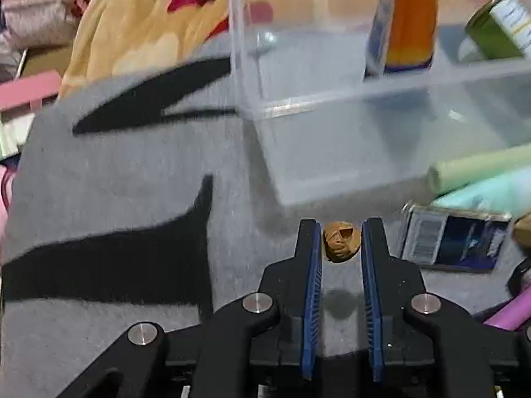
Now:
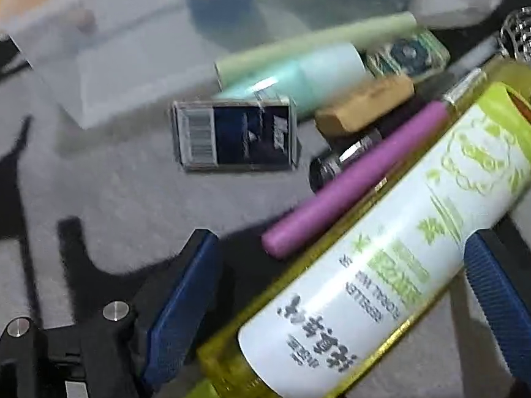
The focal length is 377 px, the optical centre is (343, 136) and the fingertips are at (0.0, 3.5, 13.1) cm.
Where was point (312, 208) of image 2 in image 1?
[514, 310]
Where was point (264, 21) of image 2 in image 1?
[466, 130]
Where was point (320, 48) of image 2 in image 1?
[521, 165]
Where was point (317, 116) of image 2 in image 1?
[516, 226]
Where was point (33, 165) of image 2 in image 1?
[225, 234]
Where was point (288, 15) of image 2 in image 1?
[484, 125]
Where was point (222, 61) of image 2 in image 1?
[439, 167]
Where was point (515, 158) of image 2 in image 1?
out of view
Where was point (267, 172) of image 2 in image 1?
[472, 274]
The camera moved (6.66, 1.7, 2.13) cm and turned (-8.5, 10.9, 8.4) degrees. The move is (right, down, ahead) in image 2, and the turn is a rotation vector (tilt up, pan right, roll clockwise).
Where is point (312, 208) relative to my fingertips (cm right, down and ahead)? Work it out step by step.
Match in image 1: (514, 310)
Lens distortion: too large to triangulate
Depth ~ 13.7 cm
Right of the camera = (x - centre x) * depth / focal length = (312 - 343) * 13.7 / 377 = -1.1 cm
Down from the camera = (y - centre y) * depth / focal length = (208 - 136) * 13.7 / 377 = 2.6 cm
From the fingertips = (right, down, depth) - fingertips = (-1.1, 2.6, 13.7) - (0.0, 3.5, 13.1) = (-1.1, -0.9, 0.6) cm
Between the fingers? maybe
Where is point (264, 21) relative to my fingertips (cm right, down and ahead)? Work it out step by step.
Match in image 1: (466, 130)
Lens distortion: too large to triangulate
Depth ~ 16.2 cm
Right of the camera ~ -3.6 cm
Down from the camera ~ -5.2 cm
From the fingertips = (right, down, depth) - fingertips = (-3.6, -5.2, 16.2) - (0.0, 3.5, 13.1) = (-3.6, -8.7, 3.1) cm
Between the fingers? no
